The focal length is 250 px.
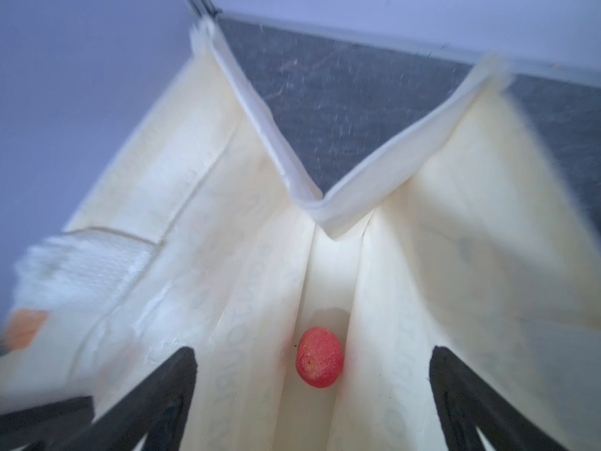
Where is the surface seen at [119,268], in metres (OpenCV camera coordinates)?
(-0.084, 0.019, 0.122)

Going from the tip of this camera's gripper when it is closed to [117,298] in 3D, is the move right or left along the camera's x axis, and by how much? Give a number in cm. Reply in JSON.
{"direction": "left", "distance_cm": 9.2}

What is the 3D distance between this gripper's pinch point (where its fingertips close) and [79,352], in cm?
11.1

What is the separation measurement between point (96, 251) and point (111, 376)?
0.233 ft

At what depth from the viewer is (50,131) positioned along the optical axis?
41.3cm

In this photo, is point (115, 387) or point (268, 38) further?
point (268, 38)

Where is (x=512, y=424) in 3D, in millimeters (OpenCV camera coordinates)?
(51, 45, 60)

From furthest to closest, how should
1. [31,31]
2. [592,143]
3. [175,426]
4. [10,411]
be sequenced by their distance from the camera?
1. [31,31]
2. [592,143]
3. [10,411]
4. [175,426]

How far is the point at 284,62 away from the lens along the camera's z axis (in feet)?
1.508

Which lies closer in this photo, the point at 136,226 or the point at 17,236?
the point at 136,226

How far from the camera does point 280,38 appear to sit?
474 mm

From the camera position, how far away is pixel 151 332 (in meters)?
0.156

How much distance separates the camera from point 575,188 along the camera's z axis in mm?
305

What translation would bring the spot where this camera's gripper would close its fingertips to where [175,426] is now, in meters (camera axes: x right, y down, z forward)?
(-0.044, 0.013, -0.010)

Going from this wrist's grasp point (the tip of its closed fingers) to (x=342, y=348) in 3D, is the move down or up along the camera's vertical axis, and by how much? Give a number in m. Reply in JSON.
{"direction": "down", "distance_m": 0.097}

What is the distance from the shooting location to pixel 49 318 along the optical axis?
11.4cm

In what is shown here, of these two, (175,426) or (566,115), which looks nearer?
(175,426)

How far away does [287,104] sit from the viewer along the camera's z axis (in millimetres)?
438

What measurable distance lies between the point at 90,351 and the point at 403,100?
1.445 feet

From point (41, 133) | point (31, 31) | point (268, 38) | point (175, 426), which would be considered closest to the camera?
point (175, 426)

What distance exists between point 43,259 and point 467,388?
15.6cm

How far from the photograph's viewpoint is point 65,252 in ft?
0.354

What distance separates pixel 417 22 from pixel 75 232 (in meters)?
0.495

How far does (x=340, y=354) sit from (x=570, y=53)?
19.34 inches

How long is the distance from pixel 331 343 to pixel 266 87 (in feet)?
1.346

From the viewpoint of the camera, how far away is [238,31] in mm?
505

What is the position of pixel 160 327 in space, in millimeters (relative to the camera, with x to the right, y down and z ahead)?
(-85, 58, 159)
